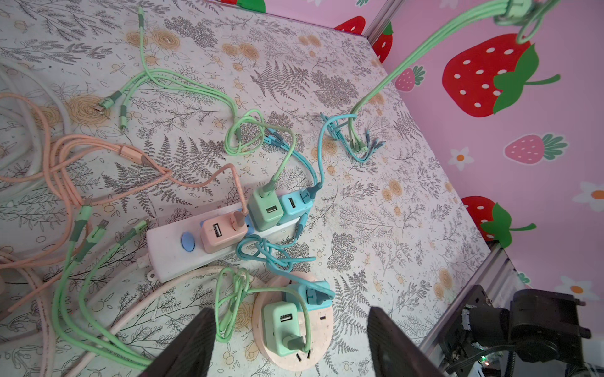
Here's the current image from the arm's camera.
1. To widen the gap between the free power strip and the pale green plug block seen at [280, 313] by moving only the free power strip, should it be shoved right or left in the image?
(A) right
(B) left
(B) left
2. Compared with the spot now at the image centre, does the free power strip slip out of the picture later or earlier when the camera turns right?
(A) earlier
(B) later
(A) earlier
